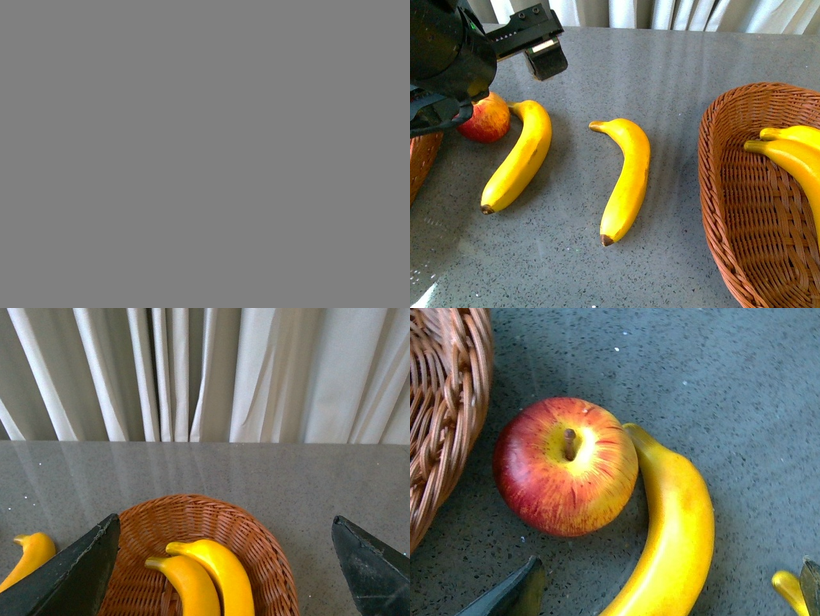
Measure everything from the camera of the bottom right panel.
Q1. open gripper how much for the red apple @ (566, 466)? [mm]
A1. About 66 millimeters, judging by the image.

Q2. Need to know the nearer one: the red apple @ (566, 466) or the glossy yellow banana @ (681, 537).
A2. The red apple, by the look of it.

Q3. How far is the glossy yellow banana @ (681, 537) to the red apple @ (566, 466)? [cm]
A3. About 7.3 centimeters apart.

